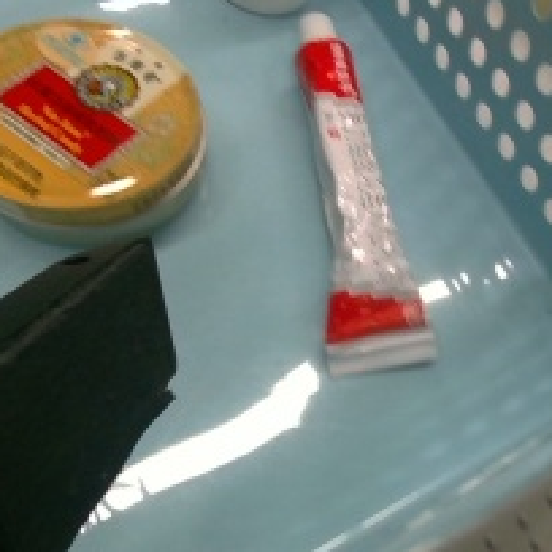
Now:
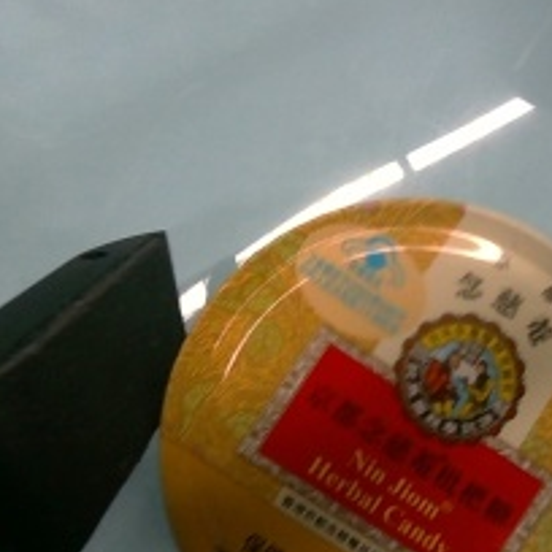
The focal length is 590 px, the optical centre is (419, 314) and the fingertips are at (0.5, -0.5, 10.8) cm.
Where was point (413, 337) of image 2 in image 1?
[87, 69]
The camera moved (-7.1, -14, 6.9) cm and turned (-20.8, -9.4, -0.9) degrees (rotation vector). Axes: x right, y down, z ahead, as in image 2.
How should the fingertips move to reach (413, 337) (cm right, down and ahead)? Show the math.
Match in image 1: (87, 69)
Lens distortion: small
Without the rotation = (87, 69) rotated by (20.8, 9.4, 0.9) degrees = (146, -210)
Shift in y = -210 - 337 = -547 px
Pixels from centre = -210 - 314 = -524 px
Depth = (focal length · move down - pixels from centre · move ahead) / shift = (590 · (-14) - (-524) · 6.9) / (-547) = (-8260 - (-3615.6)) / (-547) = -4644.4 / (-547) = 8.5 cm
Right of the camera = (x - centre x) · depth / focal length = (413 - 419) · 8.5 / 590 = -0.1 cm
Down from the camera = (y - centre y) · depth / focal length = (337 - 314) · 8.5 / 590 = 0.3 cm
Offset = (right, down, depth) - fingertips = (-0.1, 0.3, 8.5) - (0.5, -0.5, 10.8) = (-0.6, 0.8, -2.3) cm
Between the fingers? yes
